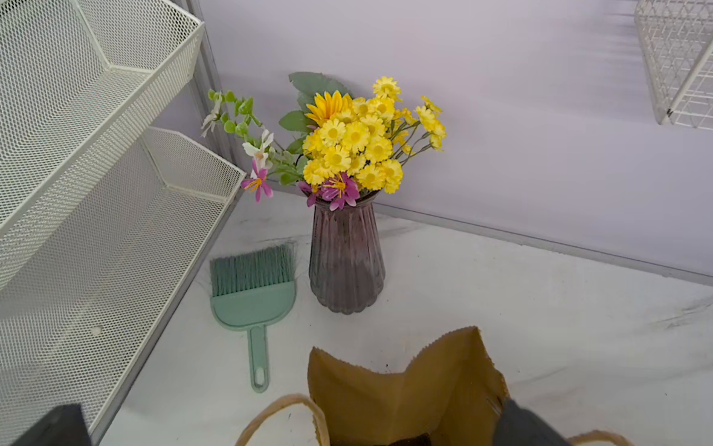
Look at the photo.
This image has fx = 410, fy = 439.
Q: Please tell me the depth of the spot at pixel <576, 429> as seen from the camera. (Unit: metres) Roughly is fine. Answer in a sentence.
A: The camera sees the spot at pixel <576, 429> at a depth of 0.48 metres.
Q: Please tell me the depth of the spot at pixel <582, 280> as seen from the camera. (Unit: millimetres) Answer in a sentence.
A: The range from the camera to the spot at pixel <582, 280> is 596 millimetres.
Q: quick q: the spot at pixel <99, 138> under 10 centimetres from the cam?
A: No.
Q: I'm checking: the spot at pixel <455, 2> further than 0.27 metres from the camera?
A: Yes.
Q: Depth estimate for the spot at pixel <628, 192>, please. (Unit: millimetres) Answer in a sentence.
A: The distance between the lens and the spot at pixel <628, 192> is 550 millimetres.
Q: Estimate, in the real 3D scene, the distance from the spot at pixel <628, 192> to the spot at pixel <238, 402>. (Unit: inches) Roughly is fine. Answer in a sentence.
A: The distance separating the spot at pixel <628, 192> and the spot at pixel <238, 402> is roughly 21 inches.
